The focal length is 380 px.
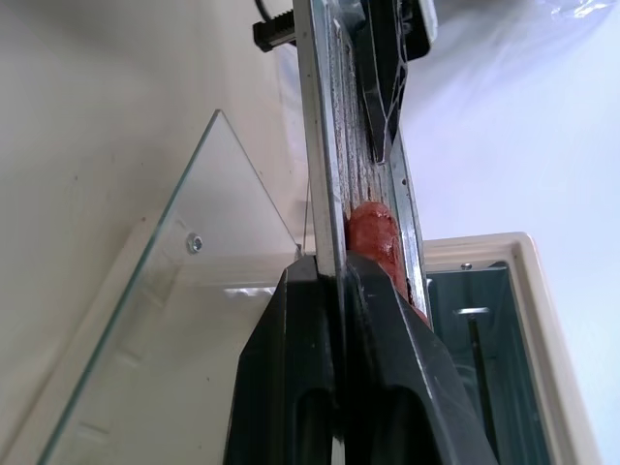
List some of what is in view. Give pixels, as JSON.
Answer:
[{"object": "dropped glass door", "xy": [185, 329]}]

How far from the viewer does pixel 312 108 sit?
0.248 feet

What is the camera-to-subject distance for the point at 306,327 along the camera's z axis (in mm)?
64

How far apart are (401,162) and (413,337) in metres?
0.123

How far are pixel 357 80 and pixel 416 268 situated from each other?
3.27 inches

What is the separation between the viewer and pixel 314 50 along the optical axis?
7.5 centimetres

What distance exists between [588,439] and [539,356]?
0.042 metres

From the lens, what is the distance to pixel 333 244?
0.074 m

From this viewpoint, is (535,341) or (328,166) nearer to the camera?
(328,166)

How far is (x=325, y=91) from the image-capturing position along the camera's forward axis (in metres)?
0.076

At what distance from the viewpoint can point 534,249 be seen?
249mm

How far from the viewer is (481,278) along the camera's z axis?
10.62 inches

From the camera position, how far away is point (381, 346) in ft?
0.197

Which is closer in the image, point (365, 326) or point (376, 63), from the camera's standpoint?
point (365, 326)

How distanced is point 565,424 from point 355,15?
0.212 metres

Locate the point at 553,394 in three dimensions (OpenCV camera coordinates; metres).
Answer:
(0.129, 0.085, 0.196)

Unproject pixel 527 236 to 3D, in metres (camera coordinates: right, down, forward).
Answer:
(0.149, 0.003, 0.254)

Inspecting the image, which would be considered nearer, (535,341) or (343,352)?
(343,352)
